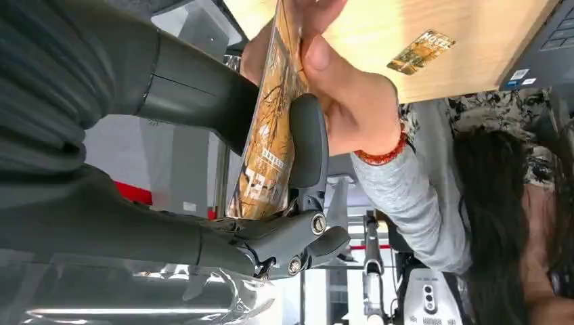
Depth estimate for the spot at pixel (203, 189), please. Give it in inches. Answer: 45.0
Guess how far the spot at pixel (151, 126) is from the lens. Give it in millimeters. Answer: 1121
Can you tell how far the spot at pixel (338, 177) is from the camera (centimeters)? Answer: 362.3
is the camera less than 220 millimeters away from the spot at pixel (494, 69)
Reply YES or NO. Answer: NO
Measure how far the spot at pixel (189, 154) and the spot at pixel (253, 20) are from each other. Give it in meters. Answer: 0.818
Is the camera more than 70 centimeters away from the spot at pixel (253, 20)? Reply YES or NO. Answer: NO
